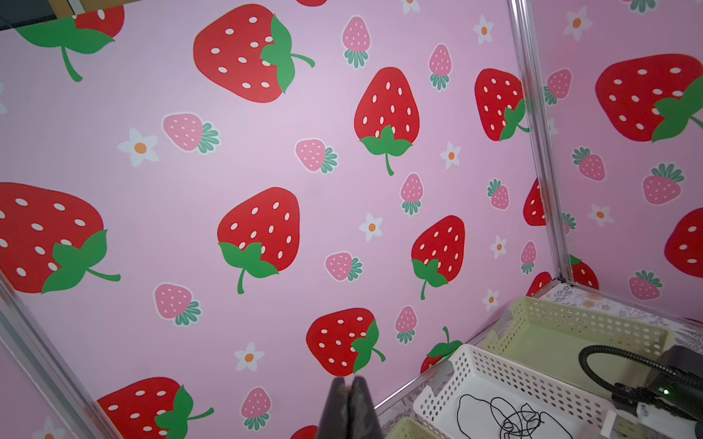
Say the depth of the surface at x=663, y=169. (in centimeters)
64
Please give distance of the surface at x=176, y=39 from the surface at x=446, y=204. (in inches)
27
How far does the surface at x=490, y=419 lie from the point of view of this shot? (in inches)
25
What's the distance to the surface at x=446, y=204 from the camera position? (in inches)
31
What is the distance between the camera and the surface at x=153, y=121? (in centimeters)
54
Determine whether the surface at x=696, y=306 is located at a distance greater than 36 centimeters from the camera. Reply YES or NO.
YES
